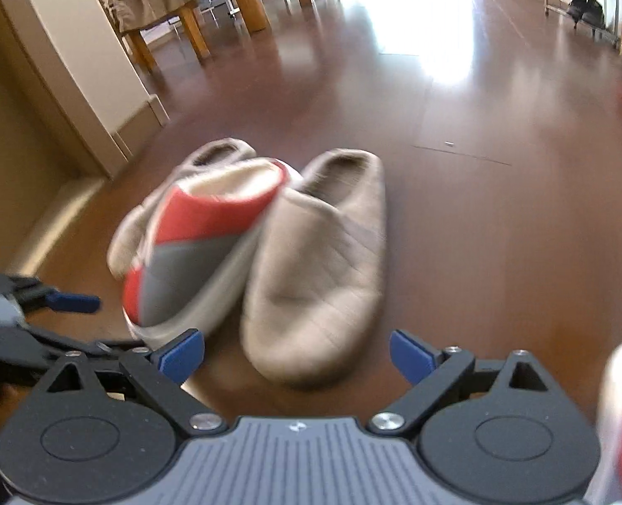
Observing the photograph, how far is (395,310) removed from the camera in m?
0.232

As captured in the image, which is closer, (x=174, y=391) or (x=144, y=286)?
(x=174, y=391)

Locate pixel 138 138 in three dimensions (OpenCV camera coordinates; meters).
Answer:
(-0.383, -0.262, 0.569)

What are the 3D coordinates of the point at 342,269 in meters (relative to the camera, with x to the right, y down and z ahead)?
(0.025, 0.013, 0.237)

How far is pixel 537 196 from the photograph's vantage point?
0.862 feet

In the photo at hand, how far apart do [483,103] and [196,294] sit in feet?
1.547

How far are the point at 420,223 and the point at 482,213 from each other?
0.222 ft

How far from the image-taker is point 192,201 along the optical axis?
23.3 cm

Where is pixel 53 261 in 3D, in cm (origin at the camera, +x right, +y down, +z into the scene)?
(-46.7, 1.1, 40.7)

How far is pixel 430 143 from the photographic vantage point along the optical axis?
338 millimetres

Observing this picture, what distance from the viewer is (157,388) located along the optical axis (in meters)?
0.064

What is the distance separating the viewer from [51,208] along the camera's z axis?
542mm

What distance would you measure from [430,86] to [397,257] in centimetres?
35.2

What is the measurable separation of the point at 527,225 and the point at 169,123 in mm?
676

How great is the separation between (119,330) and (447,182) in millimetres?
397

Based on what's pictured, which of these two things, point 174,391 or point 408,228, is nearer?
point 174,391

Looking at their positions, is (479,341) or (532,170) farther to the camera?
(532,170)

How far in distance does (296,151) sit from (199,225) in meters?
0.200

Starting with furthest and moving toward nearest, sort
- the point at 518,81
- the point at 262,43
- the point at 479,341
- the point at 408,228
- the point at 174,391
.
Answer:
1. the point at 262,43
2. the point at 518,81
3. the point at 408,228
4. the point at 479,341
5. the point at 174,391

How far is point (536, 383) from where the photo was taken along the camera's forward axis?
6.3cm

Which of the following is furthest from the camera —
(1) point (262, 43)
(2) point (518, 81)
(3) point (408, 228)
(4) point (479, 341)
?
(1) point (262, 43)

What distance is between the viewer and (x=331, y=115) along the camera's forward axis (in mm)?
418

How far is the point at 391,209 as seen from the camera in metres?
0.292
